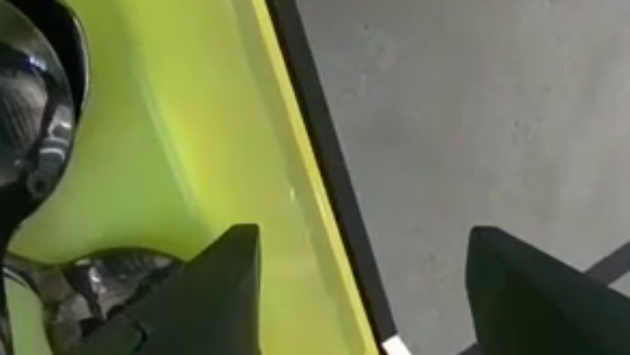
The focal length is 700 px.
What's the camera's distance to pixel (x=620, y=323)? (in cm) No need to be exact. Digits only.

7

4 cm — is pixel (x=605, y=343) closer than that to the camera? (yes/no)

No.

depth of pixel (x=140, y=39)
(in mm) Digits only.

166

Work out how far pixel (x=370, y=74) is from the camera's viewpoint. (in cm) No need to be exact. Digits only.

117

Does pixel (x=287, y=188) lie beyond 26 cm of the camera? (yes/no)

No.

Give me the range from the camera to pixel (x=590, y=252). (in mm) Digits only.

1537

